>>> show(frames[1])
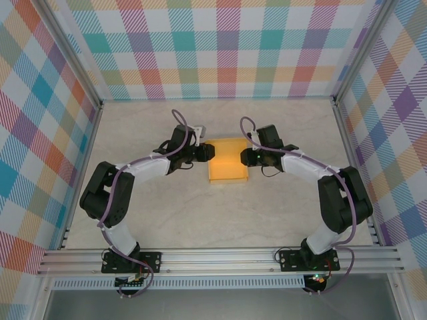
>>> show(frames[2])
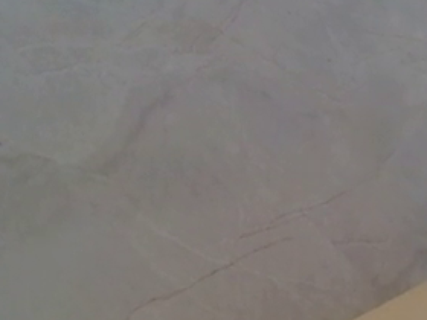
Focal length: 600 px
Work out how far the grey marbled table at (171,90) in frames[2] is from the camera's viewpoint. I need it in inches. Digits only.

8.6

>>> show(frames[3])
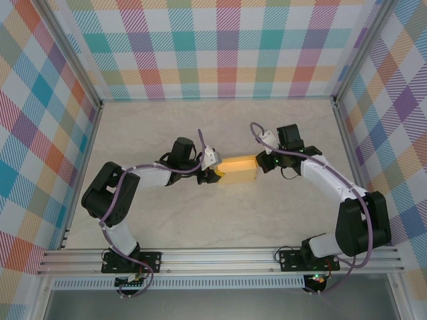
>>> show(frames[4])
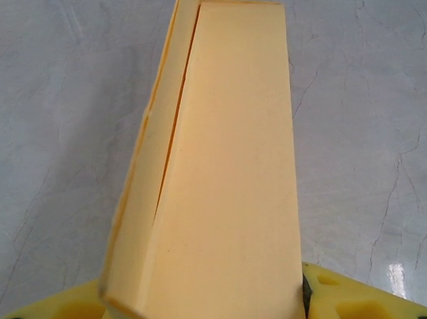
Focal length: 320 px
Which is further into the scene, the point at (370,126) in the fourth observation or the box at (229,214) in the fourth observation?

point at (370,126) in the fourth observation

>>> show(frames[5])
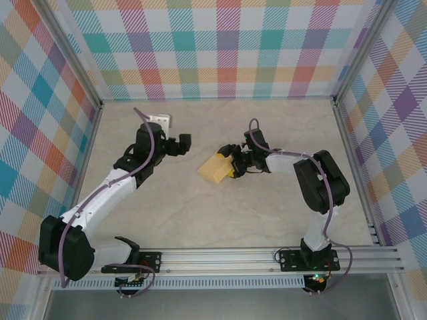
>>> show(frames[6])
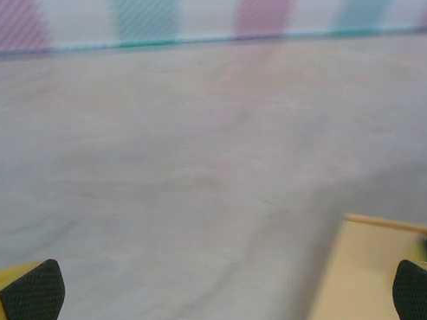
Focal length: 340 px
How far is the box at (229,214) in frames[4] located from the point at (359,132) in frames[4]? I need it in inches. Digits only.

7.5

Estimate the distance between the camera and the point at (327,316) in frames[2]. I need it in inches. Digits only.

8.3

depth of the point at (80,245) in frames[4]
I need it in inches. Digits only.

7.2

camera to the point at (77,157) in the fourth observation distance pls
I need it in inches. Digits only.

8.8

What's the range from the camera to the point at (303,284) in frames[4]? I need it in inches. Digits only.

3.0

